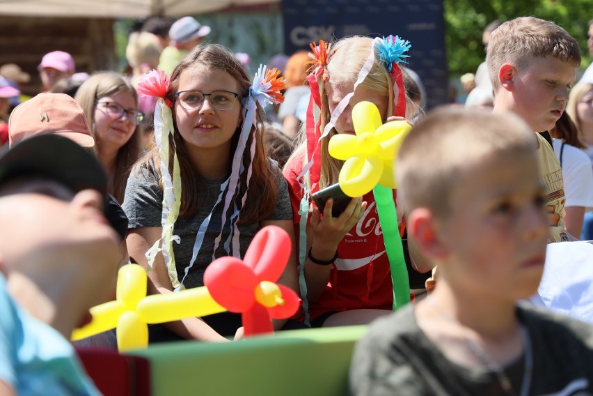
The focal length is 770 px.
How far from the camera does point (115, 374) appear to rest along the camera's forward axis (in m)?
1.62

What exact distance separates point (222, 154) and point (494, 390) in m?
2.03

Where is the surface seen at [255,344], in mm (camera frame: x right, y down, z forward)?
(-90, 322, 1693)

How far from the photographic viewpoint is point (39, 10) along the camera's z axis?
7957mm

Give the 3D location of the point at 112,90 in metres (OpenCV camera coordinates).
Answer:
(-1.04, -0.61, 4.33)

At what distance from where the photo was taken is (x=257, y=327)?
225 centimetres

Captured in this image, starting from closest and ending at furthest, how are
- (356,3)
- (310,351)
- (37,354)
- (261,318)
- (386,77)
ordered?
1. (37,354)
2. (310,351)
3. (261,318)
4. (386,77)
5. (356,3)

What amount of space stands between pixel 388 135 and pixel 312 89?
2.23 ft

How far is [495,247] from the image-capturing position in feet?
4.77

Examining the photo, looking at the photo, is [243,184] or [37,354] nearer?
[37,354]

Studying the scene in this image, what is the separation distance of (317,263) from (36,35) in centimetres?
863

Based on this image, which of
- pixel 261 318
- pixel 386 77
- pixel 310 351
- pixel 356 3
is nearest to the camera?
pixel 310 351

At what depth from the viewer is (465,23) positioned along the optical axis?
13945 mm

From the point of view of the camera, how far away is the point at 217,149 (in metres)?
3.28

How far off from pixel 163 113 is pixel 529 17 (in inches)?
70.3

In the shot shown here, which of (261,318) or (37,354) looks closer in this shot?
(37,354)

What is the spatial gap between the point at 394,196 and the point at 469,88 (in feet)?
20.3

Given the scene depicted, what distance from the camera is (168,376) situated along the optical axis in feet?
5.26

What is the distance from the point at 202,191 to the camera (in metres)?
3.19

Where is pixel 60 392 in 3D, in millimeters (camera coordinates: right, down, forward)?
(-435, 357, 1412)

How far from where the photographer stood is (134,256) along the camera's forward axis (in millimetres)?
3115

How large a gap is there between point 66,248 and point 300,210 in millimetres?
1727

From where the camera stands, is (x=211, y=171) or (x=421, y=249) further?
(x=211, y=171)
